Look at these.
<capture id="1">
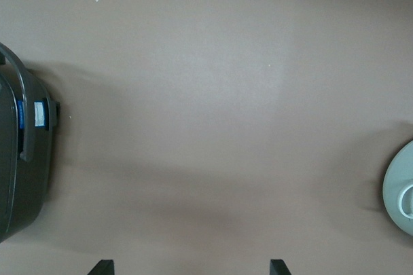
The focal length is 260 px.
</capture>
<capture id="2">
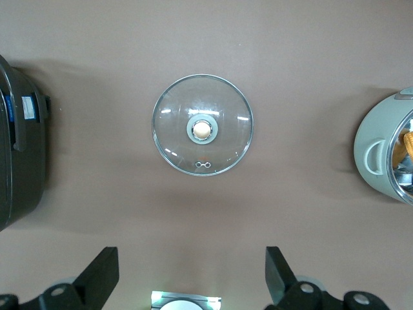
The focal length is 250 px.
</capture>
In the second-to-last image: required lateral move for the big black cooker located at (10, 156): left
